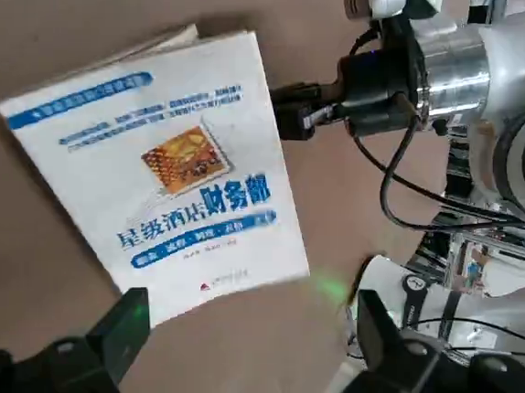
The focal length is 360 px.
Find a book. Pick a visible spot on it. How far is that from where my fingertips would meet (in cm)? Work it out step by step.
Where the fingertips would meet: at (255, 293), depth ≈ 15.6 cm
Book: at (154, 143), depth ≈ 25.1 cm
Forward = object depth - fingertip depth = 25.1 - 15.6 = 9.5 cm
Right of the fingertips ≈ -7.7 cm
Down from the fingertips ≈ -7.5 cm
Total distance = √(forward² + right² + down²) = √(9.5² + (-7.7)² + (-7.5)²) = 14.3 cm
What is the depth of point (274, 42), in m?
0.41
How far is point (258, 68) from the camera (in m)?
0.25
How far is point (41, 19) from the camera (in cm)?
22.7
